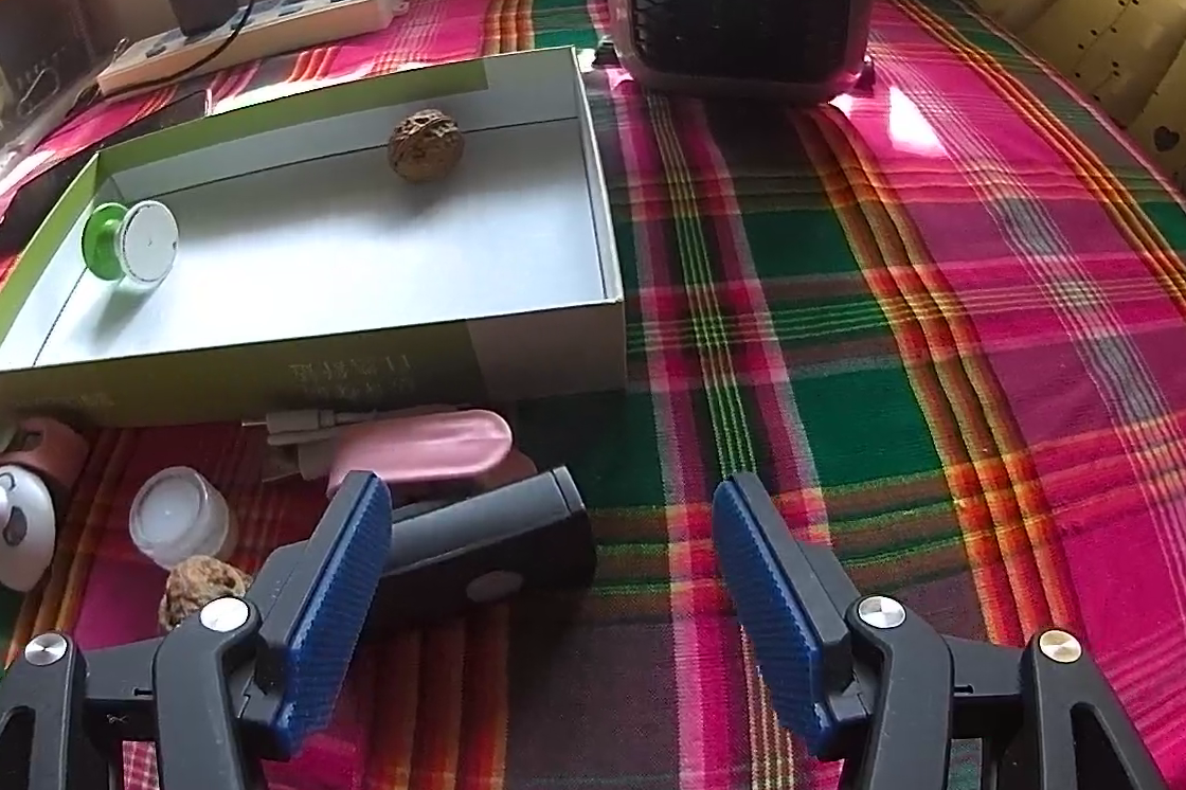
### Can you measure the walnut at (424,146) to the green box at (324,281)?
About 6.3 cm, straight-line.

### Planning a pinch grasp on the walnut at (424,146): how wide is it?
Probably around 3.0 cm.

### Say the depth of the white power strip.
Estimated at 38.7 cm.

